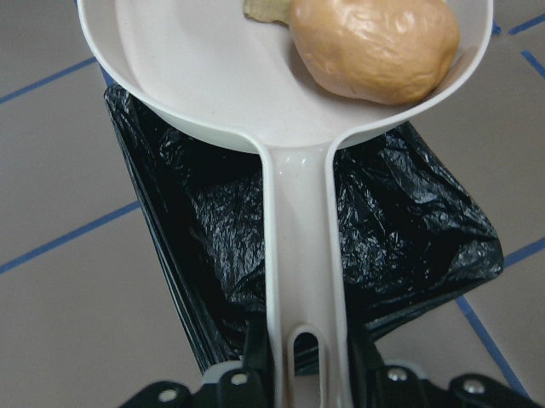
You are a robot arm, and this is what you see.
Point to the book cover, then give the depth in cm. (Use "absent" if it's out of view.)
absent
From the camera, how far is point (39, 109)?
51.2 cm
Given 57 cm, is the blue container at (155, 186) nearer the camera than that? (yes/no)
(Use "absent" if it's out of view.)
absent
